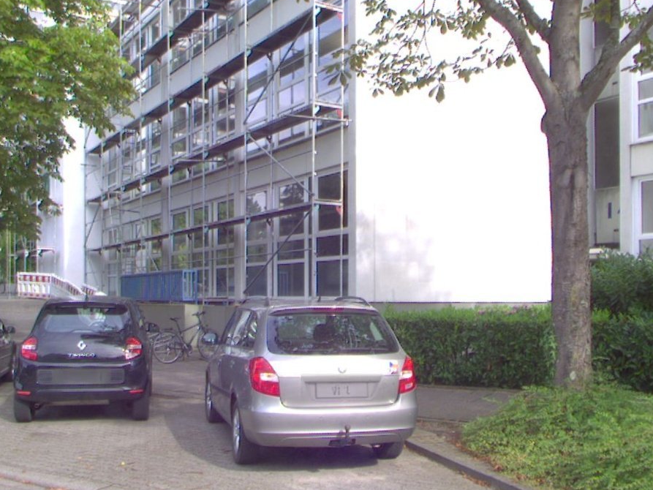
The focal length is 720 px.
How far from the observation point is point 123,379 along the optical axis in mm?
8623

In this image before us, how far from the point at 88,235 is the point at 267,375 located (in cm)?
2605

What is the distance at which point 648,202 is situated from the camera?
59.7 feet

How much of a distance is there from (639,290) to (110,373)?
25.9 ft

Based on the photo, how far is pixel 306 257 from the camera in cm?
1717

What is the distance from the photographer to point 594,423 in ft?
20.3

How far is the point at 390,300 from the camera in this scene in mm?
15799

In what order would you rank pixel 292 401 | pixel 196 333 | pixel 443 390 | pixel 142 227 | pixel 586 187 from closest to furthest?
pixel 292 401
pixel 586 187
pixel 443 390
pixel 196 333
pixel 142 227

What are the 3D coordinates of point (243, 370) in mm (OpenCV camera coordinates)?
(-762, 1095, 6440)

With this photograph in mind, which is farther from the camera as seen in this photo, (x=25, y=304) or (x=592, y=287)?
(x=25, y=304)

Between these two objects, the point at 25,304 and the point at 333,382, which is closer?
the point at 333,382

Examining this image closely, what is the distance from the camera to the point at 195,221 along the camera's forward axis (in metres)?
22.9

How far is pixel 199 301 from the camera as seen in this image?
22105 mm

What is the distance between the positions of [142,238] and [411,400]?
19186mm

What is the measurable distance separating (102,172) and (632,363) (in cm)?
2520

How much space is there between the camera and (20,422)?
28.1 feet

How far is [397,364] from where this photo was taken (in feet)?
20.5

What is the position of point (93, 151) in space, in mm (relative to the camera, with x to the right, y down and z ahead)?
(-9933, -3810, 30332)

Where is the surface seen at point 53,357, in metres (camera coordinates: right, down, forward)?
(-3.31, 1.31, 8.47)

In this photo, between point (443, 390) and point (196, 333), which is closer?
point (443, 390)

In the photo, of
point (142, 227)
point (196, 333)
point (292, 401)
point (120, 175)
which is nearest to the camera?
point (292, 401)

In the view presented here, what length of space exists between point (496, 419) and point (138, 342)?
440cm

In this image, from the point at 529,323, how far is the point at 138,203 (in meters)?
19.4
